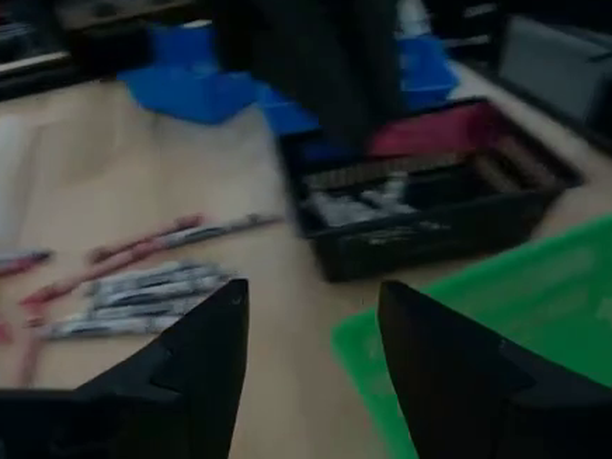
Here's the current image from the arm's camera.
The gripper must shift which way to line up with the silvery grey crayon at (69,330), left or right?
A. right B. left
B
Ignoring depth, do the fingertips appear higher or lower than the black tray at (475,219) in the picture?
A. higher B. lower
B
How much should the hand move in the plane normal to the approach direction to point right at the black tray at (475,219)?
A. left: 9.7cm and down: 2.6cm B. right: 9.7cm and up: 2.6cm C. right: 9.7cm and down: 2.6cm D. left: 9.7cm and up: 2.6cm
C
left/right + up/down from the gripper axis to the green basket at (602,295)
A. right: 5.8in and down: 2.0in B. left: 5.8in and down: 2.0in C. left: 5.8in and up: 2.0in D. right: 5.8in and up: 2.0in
A
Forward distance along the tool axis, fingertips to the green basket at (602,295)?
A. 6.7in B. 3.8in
B
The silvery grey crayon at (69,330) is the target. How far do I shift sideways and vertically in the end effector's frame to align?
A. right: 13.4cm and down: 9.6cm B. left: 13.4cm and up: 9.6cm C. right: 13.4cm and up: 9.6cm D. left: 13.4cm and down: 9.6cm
D
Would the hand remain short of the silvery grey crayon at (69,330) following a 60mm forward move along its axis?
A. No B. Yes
B
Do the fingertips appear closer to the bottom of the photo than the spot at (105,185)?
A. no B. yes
B
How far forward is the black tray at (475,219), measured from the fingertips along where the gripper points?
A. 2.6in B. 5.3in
B
